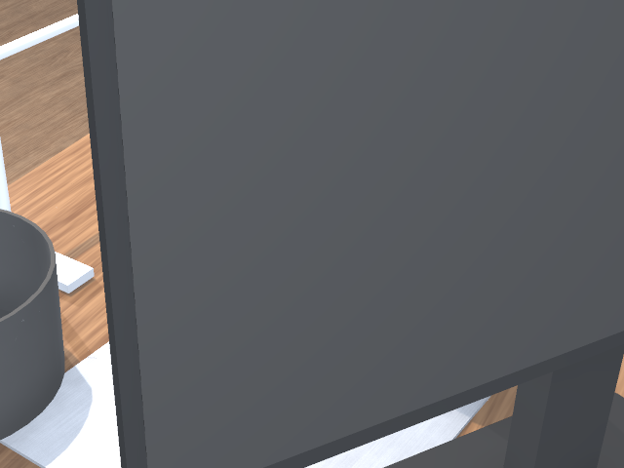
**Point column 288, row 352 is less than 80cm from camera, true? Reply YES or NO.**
YES

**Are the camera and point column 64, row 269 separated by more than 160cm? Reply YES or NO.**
NO

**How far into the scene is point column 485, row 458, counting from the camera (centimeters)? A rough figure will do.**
70cm

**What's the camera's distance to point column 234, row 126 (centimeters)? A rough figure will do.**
39cm

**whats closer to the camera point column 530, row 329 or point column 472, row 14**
point column 472, row 14

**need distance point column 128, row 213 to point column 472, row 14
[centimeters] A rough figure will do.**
16cm

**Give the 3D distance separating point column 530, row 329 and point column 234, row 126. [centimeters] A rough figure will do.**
23cm

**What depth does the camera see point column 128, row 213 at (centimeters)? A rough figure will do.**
39cm

